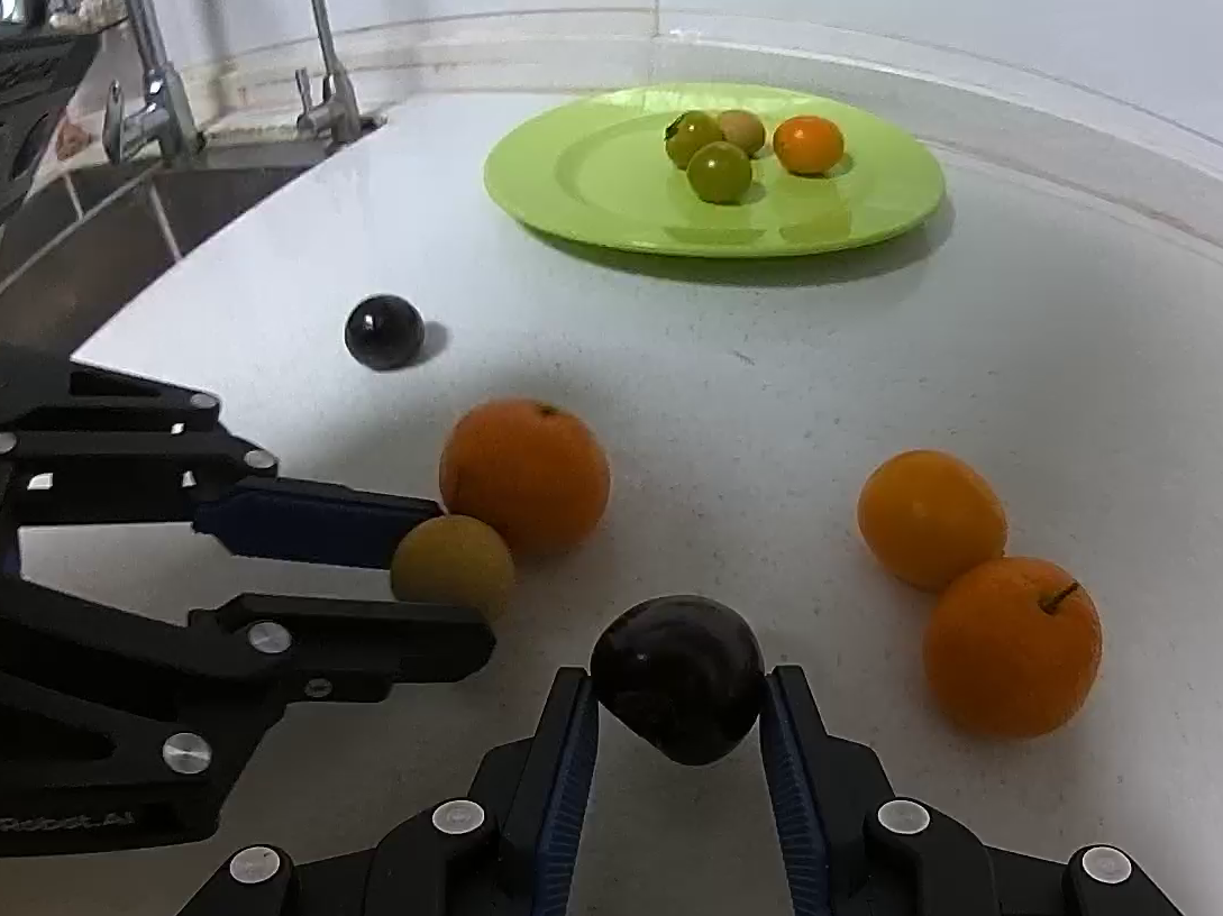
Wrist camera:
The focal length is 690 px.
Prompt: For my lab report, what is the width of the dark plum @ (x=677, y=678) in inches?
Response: 1.1

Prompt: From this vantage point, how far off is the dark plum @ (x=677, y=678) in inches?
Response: 4.2

